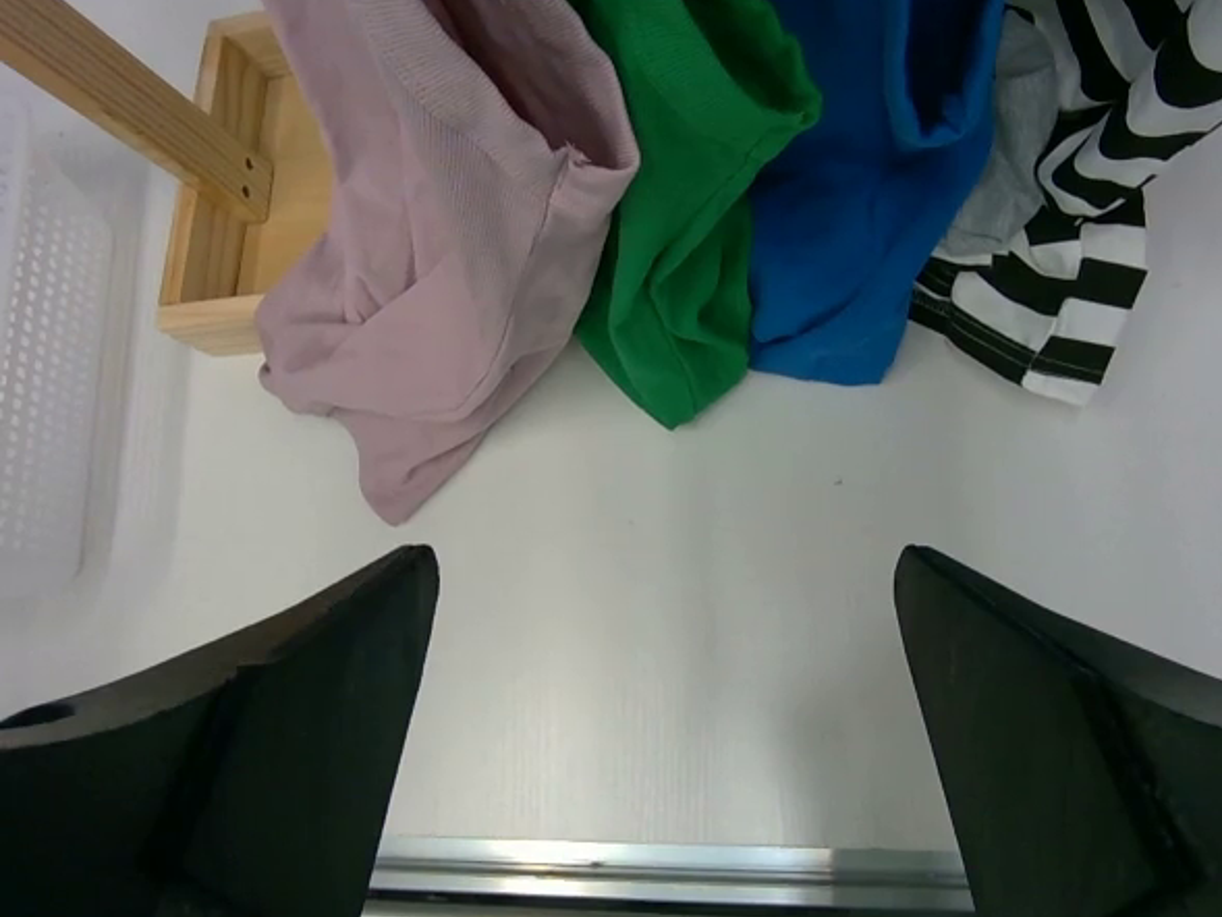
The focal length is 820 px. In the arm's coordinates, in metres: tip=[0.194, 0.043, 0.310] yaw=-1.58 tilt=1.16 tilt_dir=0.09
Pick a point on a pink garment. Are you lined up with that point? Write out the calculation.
Pink garment: at (463, 96)
Spot straight below the gripper: (795, 649)
Error right in the picture ≈ -0.071 m
Error up in the picture ≈ 0.150 m
Picture right, in the arm's axes = (cos(yaw), sin(yaw)) = (cos(-1.58), sin(-1.58)) = (-0.009, -1.000)
Picture up, in the arm's axes = (-sin(yaw), cos(yaw)) = (1.000, -0.009)
Move = error right × picture right + error up × picture up = -0.071 × (-0.009, -1.000) + 0.150 × (1.000, -0.009) = (0.151, 0.070) m
Goal = tip + move = (0.194, 0.043) + (0.151, 0.070) = (0.345, 0.113) m
Distance to move = √(0.151² + 0.070²) = 0.166 m
Lined up (within 0.02 m)? 0.166 ≥ 0.02, so no
